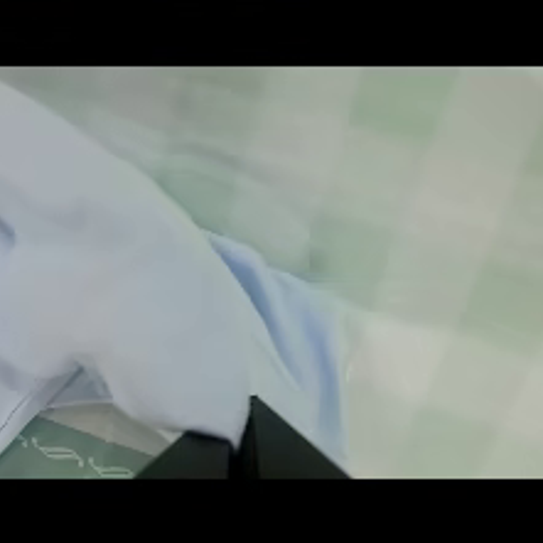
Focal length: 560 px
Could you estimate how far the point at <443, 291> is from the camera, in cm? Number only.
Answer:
28
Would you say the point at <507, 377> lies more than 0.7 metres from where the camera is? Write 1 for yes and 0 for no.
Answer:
0
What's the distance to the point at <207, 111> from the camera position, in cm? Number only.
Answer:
28
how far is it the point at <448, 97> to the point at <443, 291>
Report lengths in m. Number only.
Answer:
0.09
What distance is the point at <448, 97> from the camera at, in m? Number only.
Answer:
0.27
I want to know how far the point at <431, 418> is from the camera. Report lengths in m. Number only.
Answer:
0.30
